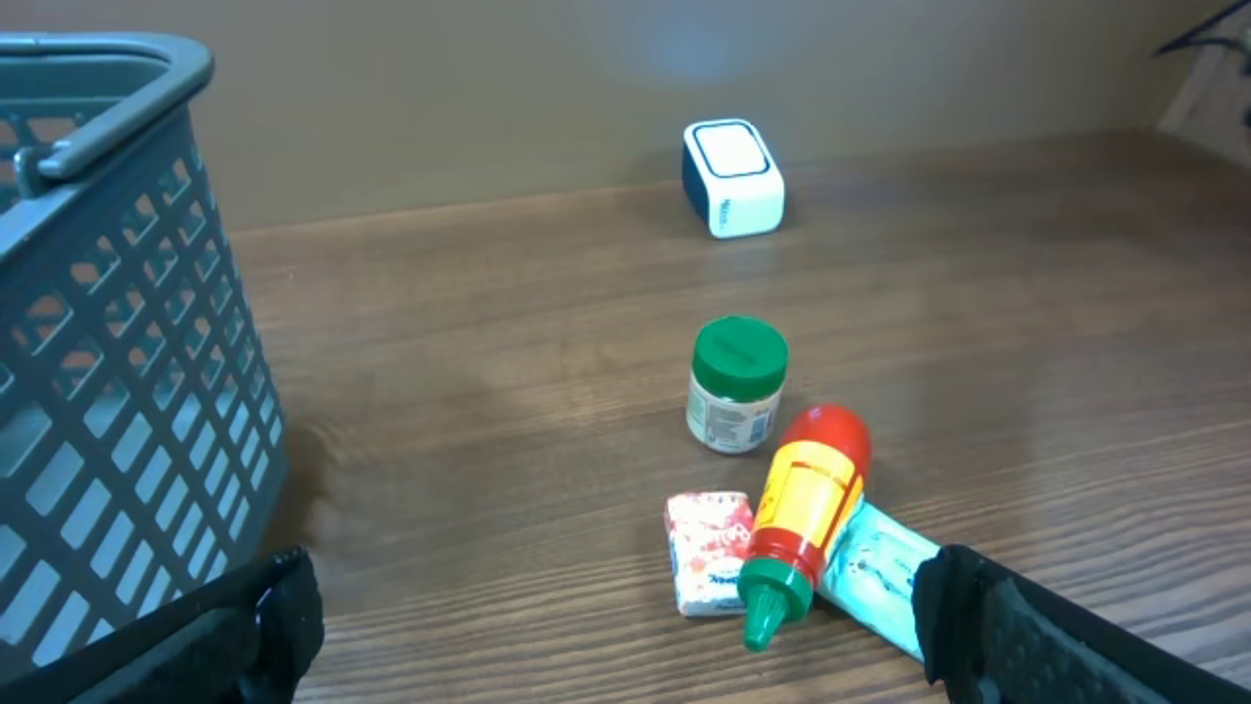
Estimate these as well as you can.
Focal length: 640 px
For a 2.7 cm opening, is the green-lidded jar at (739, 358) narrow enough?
No
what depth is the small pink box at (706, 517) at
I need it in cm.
41.1 cm
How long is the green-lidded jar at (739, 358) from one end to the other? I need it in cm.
10.1 cm
